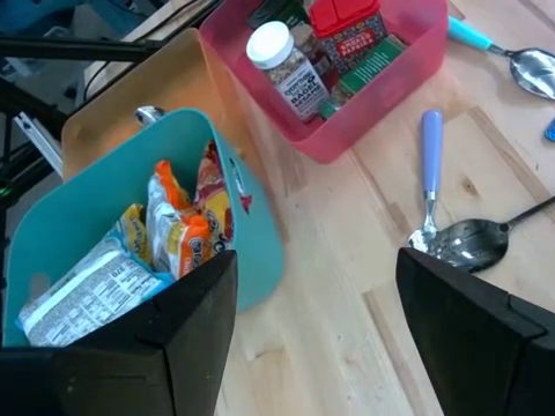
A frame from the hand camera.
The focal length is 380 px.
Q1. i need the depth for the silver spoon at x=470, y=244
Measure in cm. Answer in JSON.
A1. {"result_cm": 29.9}

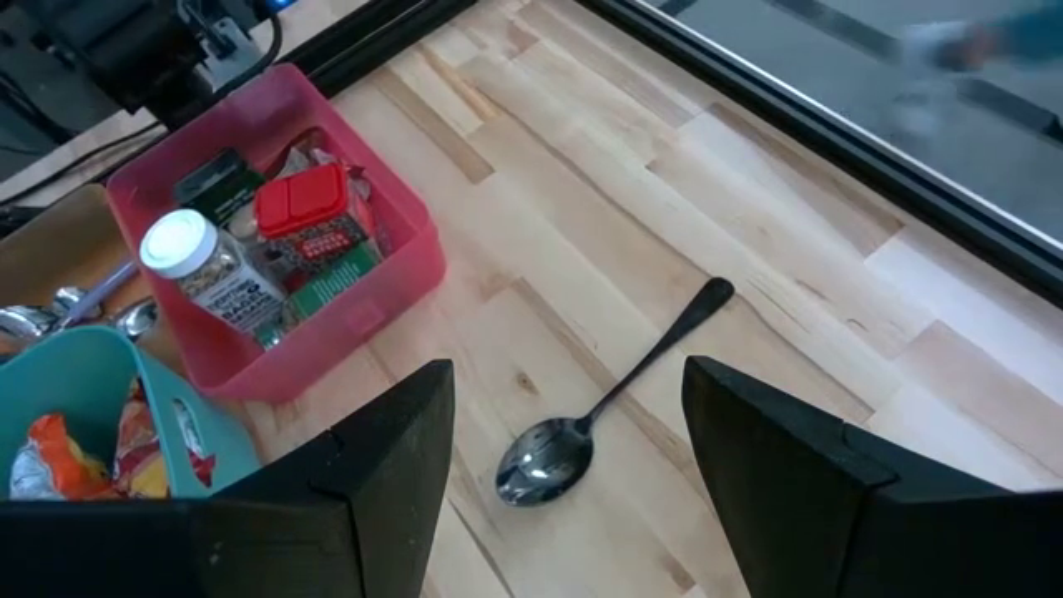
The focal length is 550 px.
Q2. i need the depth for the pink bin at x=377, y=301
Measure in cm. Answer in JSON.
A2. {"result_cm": 38.3}

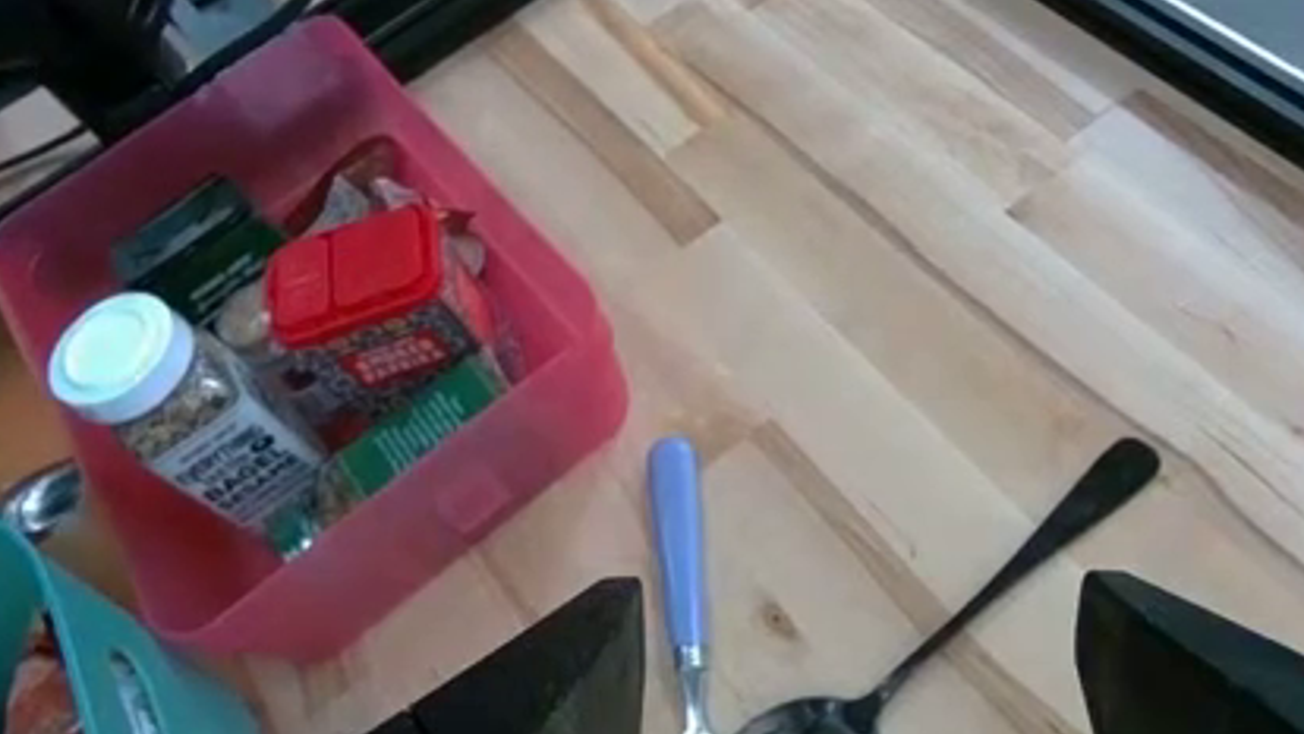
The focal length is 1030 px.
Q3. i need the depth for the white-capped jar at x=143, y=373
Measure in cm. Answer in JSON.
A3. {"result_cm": 33.6}

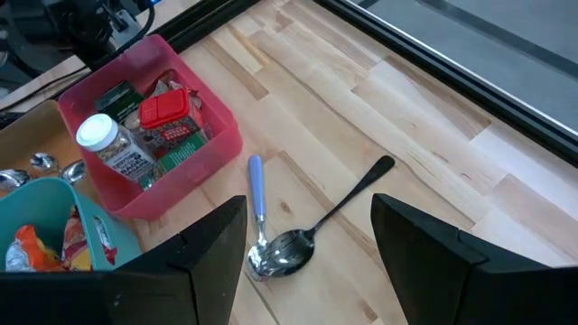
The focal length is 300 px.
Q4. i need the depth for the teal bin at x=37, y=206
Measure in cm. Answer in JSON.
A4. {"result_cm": 32.5}

